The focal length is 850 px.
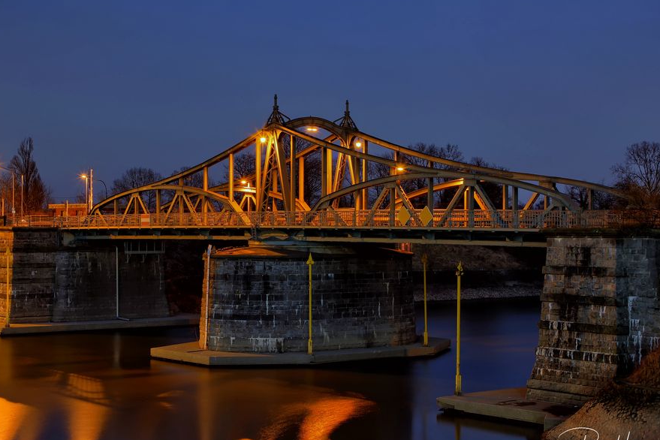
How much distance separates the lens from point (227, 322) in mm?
39439

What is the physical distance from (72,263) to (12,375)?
54.5ft

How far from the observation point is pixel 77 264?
53478mm

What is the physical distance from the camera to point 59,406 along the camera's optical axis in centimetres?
3100

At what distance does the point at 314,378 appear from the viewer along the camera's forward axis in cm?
3550

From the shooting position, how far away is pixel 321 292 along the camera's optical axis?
39.4m

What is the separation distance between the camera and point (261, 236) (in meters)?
42.1

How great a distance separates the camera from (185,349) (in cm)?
4076

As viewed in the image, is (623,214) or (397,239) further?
(397,239)

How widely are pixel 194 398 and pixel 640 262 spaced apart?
54.5ft

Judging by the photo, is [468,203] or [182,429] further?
[468,203]

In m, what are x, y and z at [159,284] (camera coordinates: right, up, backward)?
(-11.41, -4.35, -56.80)

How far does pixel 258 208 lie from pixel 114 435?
64.7 ft

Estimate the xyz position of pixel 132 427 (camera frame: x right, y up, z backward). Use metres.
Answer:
(-6.45, -6.78, -27.64)

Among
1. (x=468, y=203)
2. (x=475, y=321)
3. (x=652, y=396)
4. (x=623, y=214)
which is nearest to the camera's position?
(x=652, y=396)

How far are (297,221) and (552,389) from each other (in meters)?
17.2

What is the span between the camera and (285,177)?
4404cm

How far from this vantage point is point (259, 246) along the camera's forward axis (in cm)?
4188

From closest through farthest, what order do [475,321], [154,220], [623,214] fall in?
[623,214], [154,220], [475,321]

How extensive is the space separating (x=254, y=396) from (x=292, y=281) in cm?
801

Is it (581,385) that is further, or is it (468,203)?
(468,203)

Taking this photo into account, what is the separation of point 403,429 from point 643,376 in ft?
25.0

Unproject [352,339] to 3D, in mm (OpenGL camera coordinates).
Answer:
(1058, -5592, -39942)
